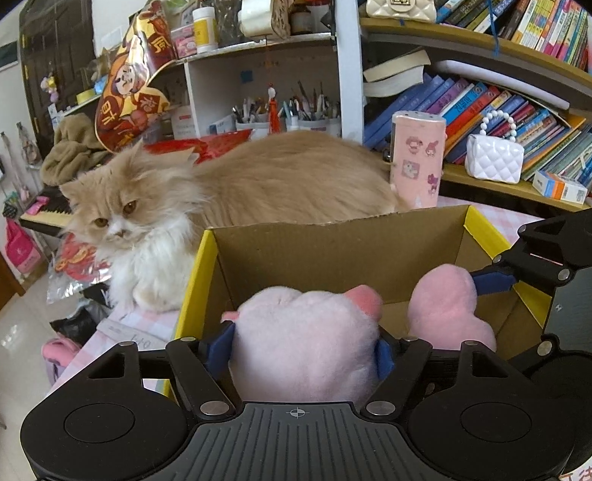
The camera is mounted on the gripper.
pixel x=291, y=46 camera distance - 0.598 meters
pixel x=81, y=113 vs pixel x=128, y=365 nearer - Pixel x=128, y=365
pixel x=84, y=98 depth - 0.758 meters
